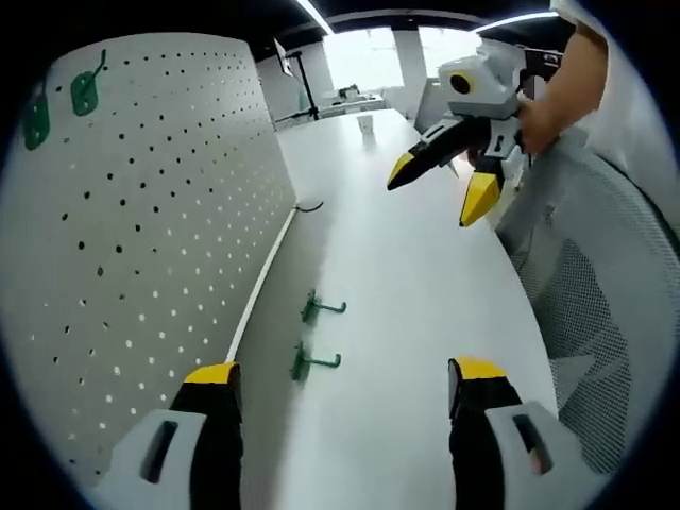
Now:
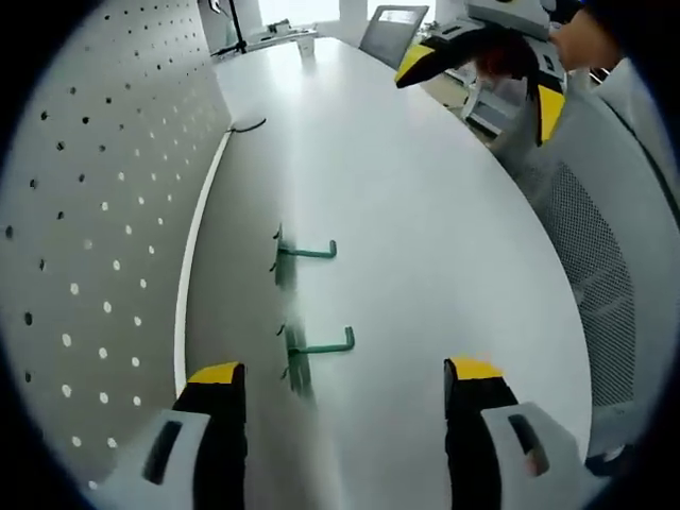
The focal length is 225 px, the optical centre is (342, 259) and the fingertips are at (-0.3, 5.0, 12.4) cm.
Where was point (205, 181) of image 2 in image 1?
[268, 255]
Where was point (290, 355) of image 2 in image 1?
[299, 362]
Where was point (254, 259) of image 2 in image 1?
[292, 307]
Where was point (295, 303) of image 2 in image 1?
[312, 337]
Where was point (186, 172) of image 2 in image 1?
[245, 238]
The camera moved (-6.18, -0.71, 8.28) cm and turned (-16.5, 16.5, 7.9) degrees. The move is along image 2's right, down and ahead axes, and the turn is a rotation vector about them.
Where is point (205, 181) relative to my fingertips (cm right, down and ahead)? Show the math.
In image 1: (268, 255)
Lens distortion: too large to triangulate
Estimated depth ≈ 20.5 cm
Right of the camera ≈ -15.2 cm
Down from the camera ≈ -8.7 cm
From the fingertips = (right, down, depth) - fingertips = (-15.2, -8.7, 20.5) - (-0.3, 5.0, 12.4) = (-14.9, -13.7, 8.1) cm
Between the fingers? no
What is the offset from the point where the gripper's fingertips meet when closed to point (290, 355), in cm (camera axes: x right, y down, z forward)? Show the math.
In image 1: (299, 362)
Lens distortion: too large to triangulate
Estimated depth ≈ 12.8 cm
Right of the camera ≈ -3.2 cm
Down from the camera ≈ 5.9 cm
From the fingertips = (right, down, depth) - fingertips = (-3.2, 5.9, 12.8) - (-0.3, 5.0, 12.4) = (-2.9, 0.9, 0.4) cm
Between the fingers? maybe
